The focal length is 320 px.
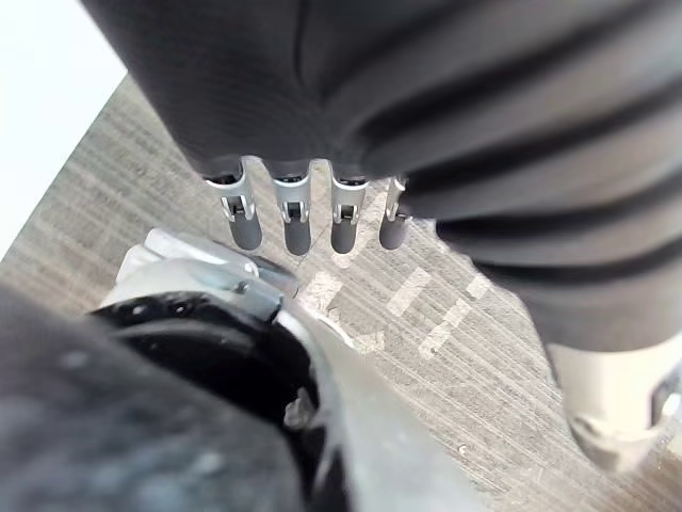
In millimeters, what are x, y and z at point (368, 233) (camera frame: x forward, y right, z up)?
(685, 44, 70)

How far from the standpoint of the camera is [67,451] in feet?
0.156

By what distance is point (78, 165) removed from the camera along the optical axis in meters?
0.619

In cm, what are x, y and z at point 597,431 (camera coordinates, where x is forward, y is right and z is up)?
(9.2, 7.2, -4.7)

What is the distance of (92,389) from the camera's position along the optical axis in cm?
5.6

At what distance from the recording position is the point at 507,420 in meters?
0.813

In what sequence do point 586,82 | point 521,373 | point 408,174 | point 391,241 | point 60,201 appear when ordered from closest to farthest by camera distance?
point 586,82 → point 408,174 → point 391,241 → point 60,201 → point 521,373

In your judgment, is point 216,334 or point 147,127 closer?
point 216,334

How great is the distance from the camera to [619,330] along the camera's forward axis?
2.72 inches

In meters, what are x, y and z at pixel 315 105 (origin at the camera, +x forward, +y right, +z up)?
(0.067, -0.007, 0.033)

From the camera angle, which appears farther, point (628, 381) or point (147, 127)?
point (147, 127)

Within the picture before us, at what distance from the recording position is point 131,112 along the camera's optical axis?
2.035 ft

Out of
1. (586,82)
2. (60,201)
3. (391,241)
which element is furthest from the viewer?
(60,201)

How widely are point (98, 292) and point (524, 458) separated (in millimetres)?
1085

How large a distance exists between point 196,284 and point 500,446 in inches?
36.16

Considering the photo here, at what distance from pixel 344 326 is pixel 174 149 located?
0.501 metres

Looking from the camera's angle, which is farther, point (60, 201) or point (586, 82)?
point (60, 201)

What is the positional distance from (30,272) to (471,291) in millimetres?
915

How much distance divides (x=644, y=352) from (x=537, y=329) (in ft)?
0.069

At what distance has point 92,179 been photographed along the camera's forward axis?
626 mm

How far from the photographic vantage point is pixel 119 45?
0.063 meters

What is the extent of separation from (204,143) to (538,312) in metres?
0.096

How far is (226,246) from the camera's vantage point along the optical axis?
695 mm
